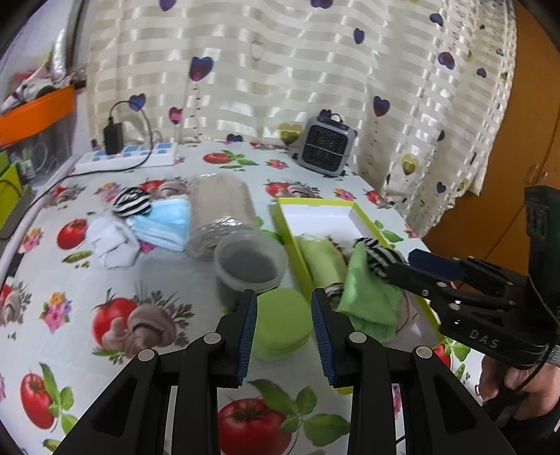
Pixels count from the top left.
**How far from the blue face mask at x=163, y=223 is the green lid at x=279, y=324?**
Around 0.191 metres

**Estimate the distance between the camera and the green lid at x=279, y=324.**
Around 0.160 metres

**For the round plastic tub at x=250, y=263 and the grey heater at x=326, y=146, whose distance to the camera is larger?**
The grey heater

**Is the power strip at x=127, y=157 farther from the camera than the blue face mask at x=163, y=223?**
Yes

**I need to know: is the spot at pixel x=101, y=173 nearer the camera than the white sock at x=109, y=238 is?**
No

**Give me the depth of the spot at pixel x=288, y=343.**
Around 0.153 metres

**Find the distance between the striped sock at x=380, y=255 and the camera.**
Around 0.229 metres

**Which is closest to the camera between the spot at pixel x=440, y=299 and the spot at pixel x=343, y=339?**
The spot at pixel x=343, y=339

